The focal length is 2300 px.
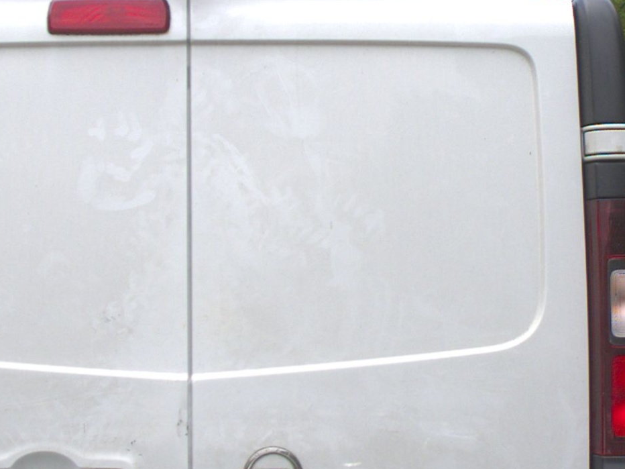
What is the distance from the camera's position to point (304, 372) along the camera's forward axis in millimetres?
4289

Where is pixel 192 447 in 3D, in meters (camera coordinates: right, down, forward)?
(-0.22, 0.39, 4.24)

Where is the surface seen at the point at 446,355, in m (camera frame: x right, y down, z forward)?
(0.25, 0.22, 4.30)

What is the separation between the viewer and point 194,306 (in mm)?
4255

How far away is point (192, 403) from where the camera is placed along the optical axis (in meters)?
4.27

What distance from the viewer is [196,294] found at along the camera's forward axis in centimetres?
432

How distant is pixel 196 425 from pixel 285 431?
166 millimetres

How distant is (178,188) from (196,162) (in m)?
0.06

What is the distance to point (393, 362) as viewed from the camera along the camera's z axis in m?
4.28

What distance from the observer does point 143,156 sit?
14.1ft

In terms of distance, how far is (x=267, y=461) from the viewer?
169 inches

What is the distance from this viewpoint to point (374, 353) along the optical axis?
4.28 m

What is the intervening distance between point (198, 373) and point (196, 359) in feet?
0.19

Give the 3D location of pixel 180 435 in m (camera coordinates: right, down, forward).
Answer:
(-0.25, 0.37, 4.28)

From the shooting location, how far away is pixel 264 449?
4.26m
